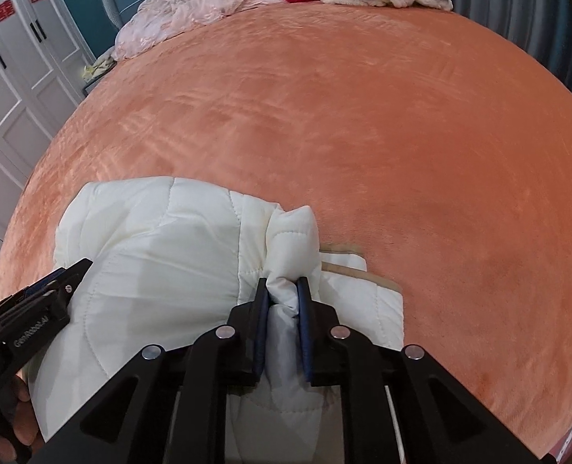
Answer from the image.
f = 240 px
Any idea how far point (365, 172) is from point (426, 391)? Use mm.
170 mm.

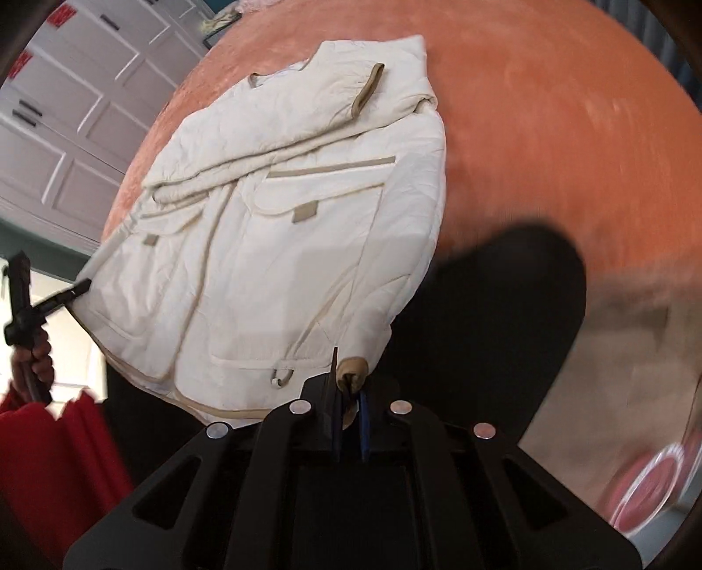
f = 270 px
Any idea how far point (354, 111) is from point (451, 304)? Use mm.
216 mm.

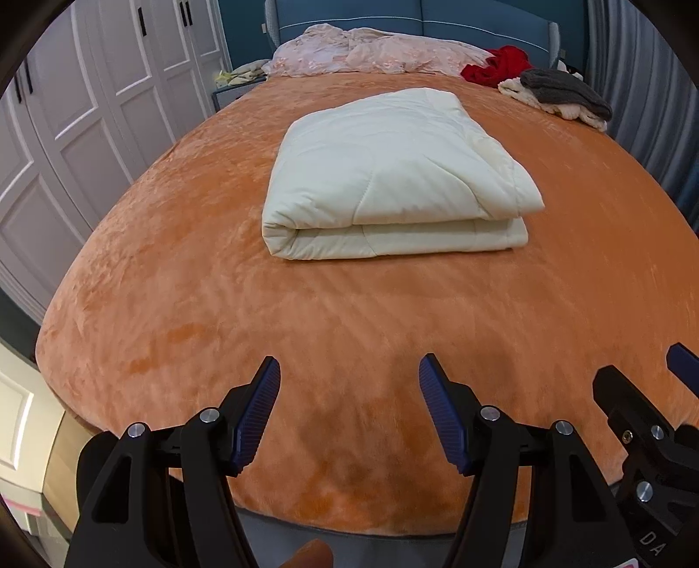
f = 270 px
Any idea how far point (163, 212) is from point (281, 147)? Use mm.
241 mm.

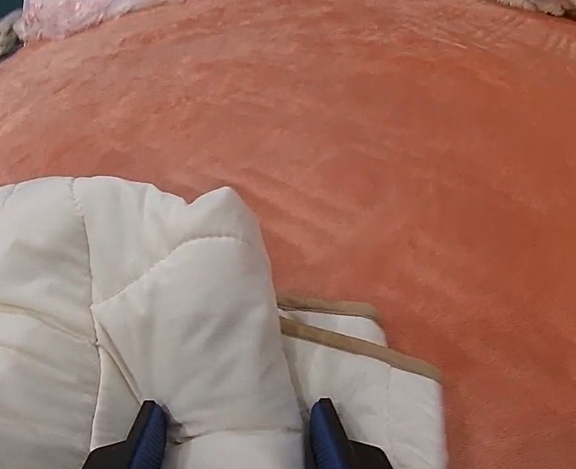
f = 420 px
Any idea how far point (181, 240) is from point (166, 4)? Use mm.
1015 mm.

